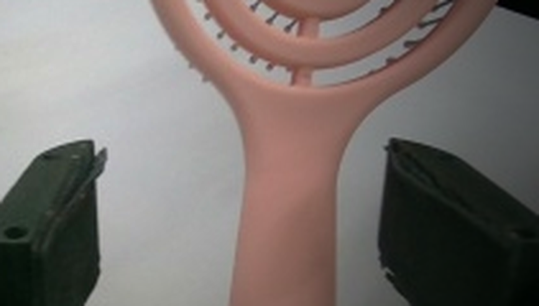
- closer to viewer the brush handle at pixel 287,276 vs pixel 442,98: the brush handle at pixel 287,276
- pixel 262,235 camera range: 0.112 m
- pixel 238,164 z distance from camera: 0.260 m
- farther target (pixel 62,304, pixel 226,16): pixel 226,16
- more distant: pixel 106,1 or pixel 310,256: pixel 106,1
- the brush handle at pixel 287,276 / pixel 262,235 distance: 0.009 m
